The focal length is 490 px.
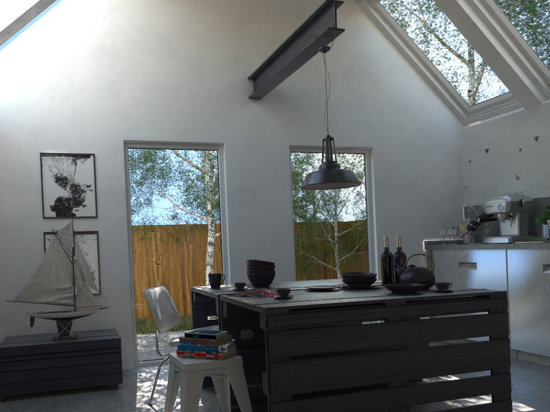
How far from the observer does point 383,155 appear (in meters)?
5.55

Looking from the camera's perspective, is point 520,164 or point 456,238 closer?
point 520,164

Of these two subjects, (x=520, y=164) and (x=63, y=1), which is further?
(x=520, y=164)

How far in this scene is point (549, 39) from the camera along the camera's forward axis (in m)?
4.75

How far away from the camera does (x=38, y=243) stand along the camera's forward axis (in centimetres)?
406

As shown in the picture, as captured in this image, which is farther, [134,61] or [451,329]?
[134,61]

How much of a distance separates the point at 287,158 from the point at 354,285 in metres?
2.08

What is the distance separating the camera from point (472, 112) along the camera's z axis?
5892mm

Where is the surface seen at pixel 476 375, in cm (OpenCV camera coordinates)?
(160, 137, 406)

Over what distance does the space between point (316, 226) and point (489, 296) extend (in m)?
2.46

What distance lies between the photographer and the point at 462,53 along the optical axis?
5.41 metres

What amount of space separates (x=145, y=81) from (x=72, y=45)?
2.34ft

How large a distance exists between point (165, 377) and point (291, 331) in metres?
2.04

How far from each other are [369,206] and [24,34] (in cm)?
378

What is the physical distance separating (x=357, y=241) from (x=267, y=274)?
203cm

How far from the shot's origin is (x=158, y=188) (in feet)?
15.2

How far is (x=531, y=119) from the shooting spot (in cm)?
518

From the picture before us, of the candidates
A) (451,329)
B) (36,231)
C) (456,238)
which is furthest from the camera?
(456,238)

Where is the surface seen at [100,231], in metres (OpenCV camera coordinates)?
(-1.59, 0.22, 4.28)

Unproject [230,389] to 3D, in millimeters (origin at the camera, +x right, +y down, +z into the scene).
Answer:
(-294, 1179, 3036)

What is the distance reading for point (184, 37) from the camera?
4.78 m

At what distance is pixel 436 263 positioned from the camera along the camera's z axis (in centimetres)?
551

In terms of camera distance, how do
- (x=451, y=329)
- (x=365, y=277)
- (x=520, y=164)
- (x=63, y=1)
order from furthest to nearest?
1. (x=520, y=164)
2. (x=63, y=1)
3. (x=365, y=277)
4. (x=451, y=329)
